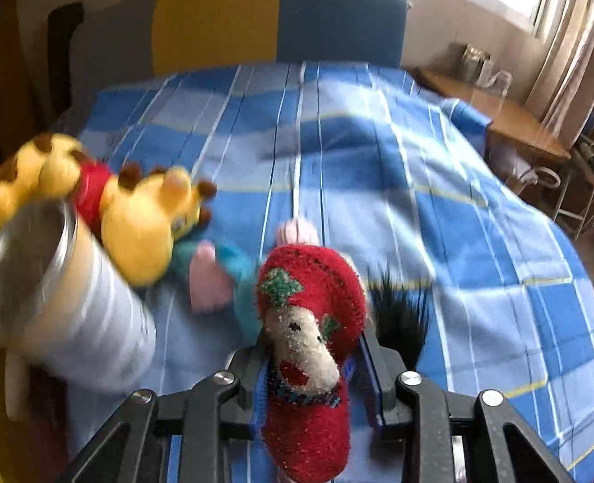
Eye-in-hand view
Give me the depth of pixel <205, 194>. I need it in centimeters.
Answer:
30 centimeters
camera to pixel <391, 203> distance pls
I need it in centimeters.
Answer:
38 centimeters
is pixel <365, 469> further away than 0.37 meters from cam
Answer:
nope
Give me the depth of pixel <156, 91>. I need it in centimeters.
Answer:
53 centimeters
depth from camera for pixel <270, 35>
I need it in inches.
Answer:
24 inches
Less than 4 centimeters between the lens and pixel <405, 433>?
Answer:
nope
